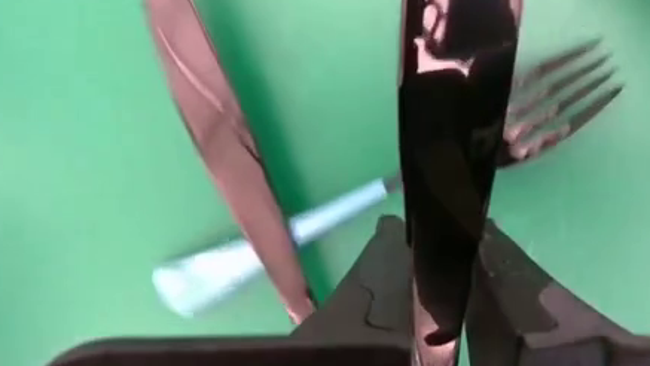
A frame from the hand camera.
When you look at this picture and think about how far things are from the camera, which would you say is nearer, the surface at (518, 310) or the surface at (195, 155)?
the surface at (518, 310)
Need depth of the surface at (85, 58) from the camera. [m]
0.182 meters
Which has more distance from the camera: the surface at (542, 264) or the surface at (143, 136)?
the surface at (143, 136)
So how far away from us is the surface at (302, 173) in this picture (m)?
0.171 meters
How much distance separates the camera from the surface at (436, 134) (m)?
0.072 meters
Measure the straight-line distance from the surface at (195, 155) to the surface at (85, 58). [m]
0.053 meters
